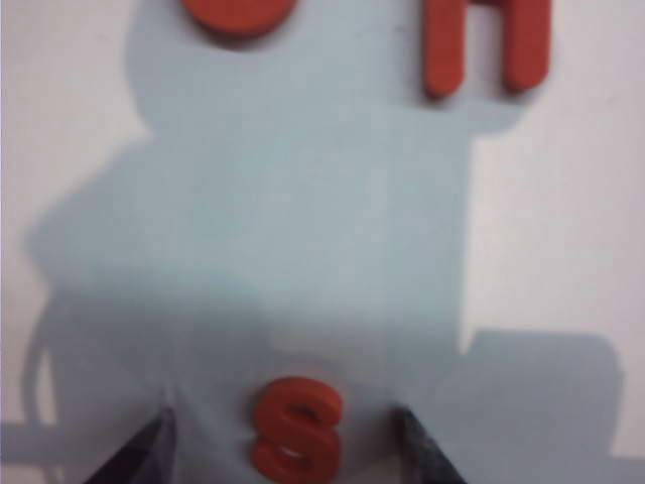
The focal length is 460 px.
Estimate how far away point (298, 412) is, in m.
0.10
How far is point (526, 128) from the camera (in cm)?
8.7
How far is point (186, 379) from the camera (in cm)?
10.2
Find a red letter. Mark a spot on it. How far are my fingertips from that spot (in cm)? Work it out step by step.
Where the fingertips would meet: pixel (285, 419), depth ≈ 9.6 cm
Red letter: pixel (296, 449), depth ≈ 10.0 cm
Forward = object depth − fingertip depth = 10.0 − 9.6 = 0.4 cm
Right of the fingertips ≈ 0.2 cm
Down from the fingertips ≈ 0.8 cm
Straight-line distance = √(forward² + right² + down²) = √(0.4² + 0.2² + 0.8²) = 0.9 cm
